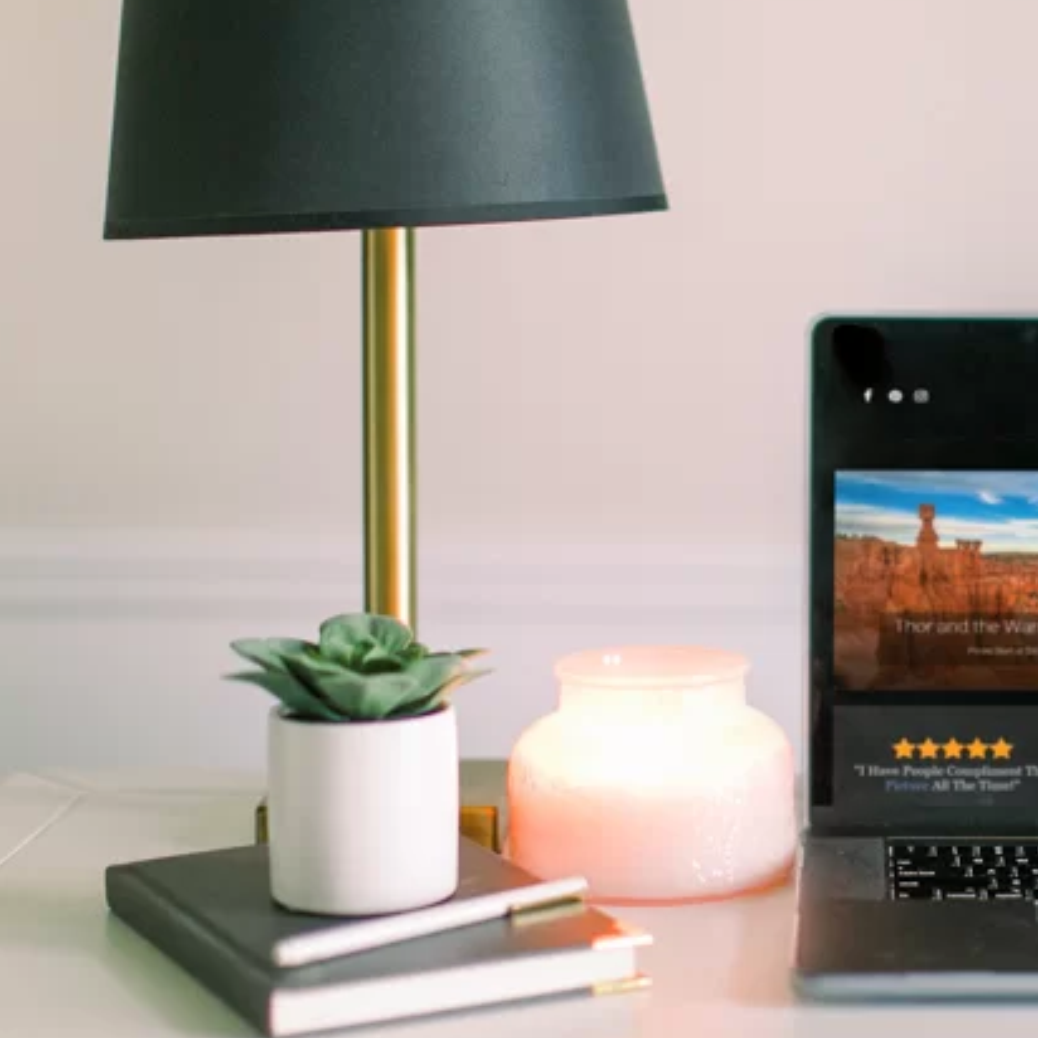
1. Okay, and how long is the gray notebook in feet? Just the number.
0.7
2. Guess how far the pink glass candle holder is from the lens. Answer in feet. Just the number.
4.4
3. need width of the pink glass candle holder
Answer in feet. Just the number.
0.4
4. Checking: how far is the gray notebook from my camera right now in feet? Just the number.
3.9
